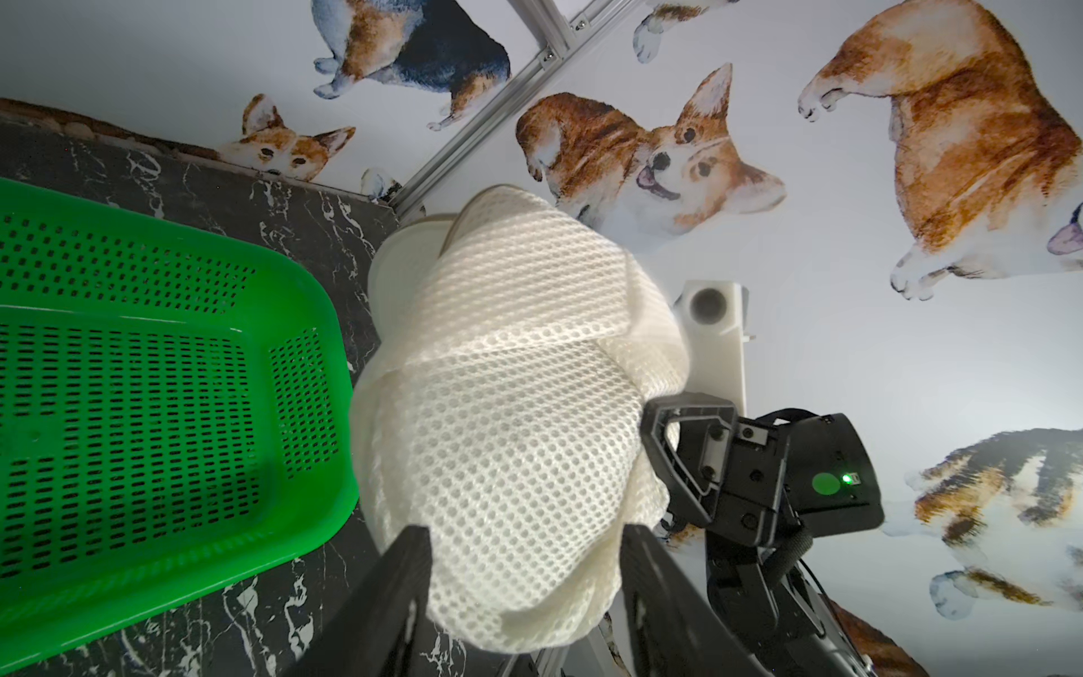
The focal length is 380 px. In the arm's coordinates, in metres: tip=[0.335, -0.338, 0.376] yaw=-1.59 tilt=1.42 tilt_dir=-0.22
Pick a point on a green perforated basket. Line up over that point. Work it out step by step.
Green perforated basket: at (175, 377)
Going straight down, the gripper lands at: (530, 545)
Offset right in the image ~ -0.074 m
Offset up in the image ~ 0.200 m
Image right, in the arm's axes = (cos(yaw), sin(yaw)) = (cos(-1.59), sin(-1.59)) = (-0.019, -1.000)
Image up, in the arm's axes = (-sin(yaw), cos(yaw)) = (1.000, -0.019)
Move = offset right * image right + offset up * image up = -0.074 * (-0.019, -1.000) + 0.200 * (1.000, -0.019) = (0.201, 0.070) m
Target = tip + move = (0.335, -0.338) + (0.201, 0.070) = (0.536, -0.268) m
Length of the move = sqrt(0.201**2 + 0.070**2) = 0.213 m
Lined up before the move (within 0.02 m)? 0.213 >= 0.02, so no
